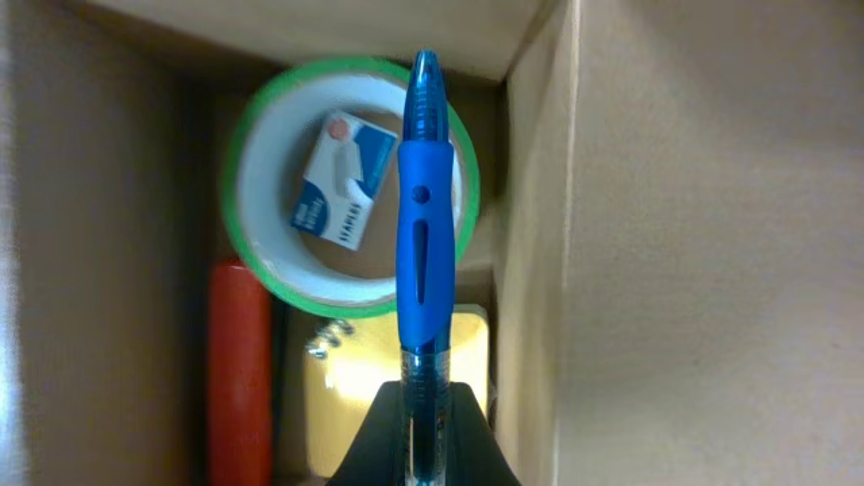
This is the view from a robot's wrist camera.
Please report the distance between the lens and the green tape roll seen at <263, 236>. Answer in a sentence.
From where the picture was taken, the green tape roll seen at <263, 236> is about 0.161 metres away.
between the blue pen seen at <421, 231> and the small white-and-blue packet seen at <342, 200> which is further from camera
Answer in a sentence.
Comparing the blue pen seen at <421, 231> with the small white-and-blue packet seen at <342, 200>, the object at greater depth is the small white-and-blue packet.
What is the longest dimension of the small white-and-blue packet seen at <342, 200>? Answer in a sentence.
End to end, the small white-and-blue packet seen at <342, 200> spans about 0.052 metres.
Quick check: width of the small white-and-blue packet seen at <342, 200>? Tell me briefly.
The small white-and-blue packet seen at <342, 200> measures 0.031 metres across.
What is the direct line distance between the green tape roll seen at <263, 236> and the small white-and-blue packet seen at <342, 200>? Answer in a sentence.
The distance from the green tape roll seen at <263, 236> to the small white-and-blue packet seen at <342, 200> is 0.038 metres.
